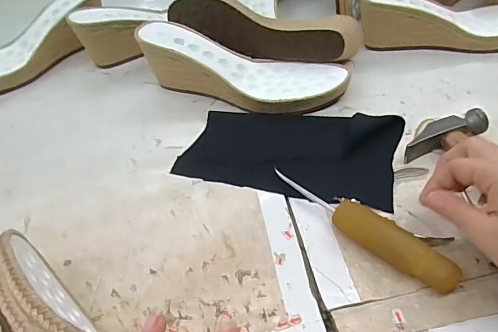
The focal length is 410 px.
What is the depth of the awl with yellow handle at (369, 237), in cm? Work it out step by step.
Edge pixels: (277, 175), (463, 274)
Actual span ≈ 17.7 cm
Span in pixels = √((463 − 277)² + (274 − 175)²) = 211 px
Depth = focal length × actual span ÷ span in pixels = 410 × 17.7 ÷ 211 = 34.4 cm
